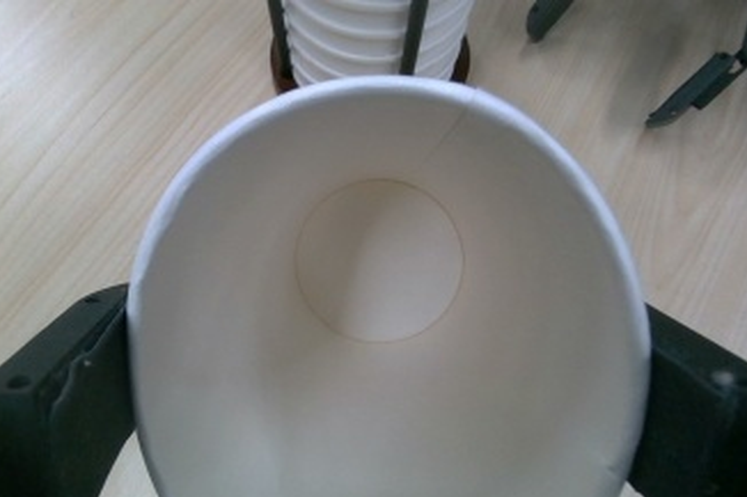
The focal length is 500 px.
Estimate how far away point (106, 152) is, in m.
0.261
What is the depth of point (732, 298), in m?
0.228
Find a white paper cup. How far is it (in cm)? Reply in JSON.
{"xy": [388, 335], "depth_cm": 14.0}
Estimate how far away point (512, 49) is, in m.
0.279
